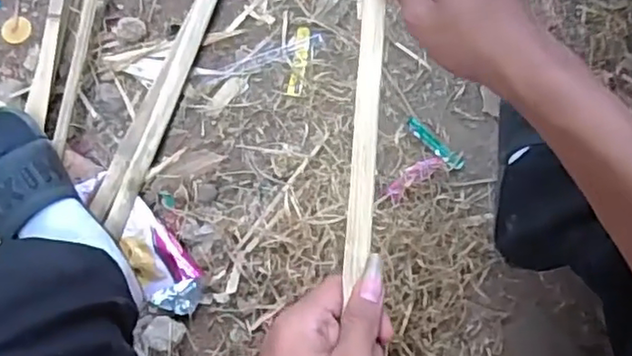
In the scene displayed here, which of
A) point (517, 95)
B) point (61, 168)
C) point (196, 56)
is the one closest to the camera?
point (517, 95)

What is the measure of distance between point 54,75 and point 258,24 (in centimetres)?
26.4

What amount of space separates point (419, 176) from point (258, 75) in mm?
246

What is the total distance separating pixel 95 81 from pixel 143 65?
0.06m

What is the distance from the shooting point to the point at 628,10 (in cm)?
81.1

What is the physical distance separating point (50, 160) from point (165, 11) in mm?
251

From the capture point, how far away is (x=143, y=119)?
774 millimetres

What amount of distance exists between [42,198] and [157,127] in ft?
0.53

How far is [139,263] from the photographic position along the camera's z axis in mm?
763

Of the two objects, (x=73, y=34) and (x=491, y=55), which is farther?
(x=73, y=34)

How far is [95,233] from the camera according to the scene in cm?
69.8

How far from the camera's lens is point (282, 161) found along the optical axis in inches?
31.28

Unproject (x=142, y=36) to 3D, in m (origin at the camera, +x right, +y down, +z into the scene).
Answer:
(-0.227, -0.185, 0.805)

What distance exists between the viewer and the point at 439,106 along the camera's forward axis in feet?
2.66

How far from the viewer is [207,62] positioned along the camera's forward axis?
0.80 meters

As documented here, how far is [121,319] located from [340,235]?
30.3cm

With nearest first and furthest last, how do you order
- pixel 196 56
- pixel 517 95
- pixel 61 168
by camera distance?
1. pixel 517 95
2. pixel 61 168
3. pixel 196 56

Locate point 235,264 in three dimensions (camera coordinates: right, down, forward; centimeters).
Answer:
(-10.1, 10.9, 78.4)

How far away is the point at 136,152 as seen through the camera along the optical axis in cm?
76.8

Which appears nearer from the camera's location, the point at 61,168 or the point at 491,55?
the point at 491,55

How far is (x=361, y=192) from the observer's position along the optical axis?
0.36 meters

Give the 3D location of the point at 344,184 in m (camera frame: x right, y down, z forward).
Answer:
(0.035, 0.008, 0.777)

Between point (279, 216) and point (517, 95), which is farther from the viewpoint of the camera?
point (279, 216)
